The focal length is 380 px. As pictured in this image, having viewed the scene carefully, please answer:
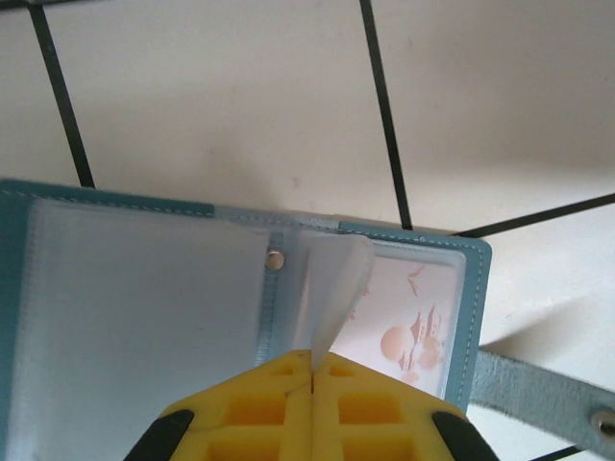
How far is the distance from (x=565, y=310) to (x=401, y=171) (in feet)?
0.292

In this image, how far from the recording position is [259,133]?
12.4 cm

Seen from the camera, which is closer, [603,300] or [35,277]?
[35,277]

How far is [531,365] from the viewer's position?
14.3 centimetres

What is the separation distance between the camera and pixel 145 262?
0.120 metres

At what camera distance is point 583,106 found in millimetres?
142

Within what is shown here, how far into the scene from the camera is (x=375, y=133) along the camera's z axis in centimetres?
13.0

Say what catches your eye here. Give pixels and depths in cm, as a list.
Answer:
- pale card (408,322): 13.6 cm
- grey-blue strap (538,389): 14.0 cm
- small round metal stud (276,260): 12.6 cm

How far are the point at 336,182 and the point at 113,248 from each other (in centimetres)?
7.5

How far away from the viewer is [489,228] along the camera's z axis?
14.1cm

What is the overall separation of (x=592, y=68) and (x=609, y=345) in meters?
0.110

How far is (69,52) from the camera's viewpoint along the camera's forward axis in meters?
0.113

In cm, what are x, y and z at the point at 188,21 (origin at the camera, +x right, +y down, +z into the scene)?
(-3.6, -6.6, 11.8)

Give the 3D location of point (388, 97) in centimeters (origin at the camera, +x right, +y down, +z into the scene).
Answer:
(2.8, -4.6, 13.0)

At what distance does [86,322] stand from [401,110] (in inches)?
4.88

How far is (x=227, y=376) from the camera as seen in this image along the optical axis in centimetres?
12.6
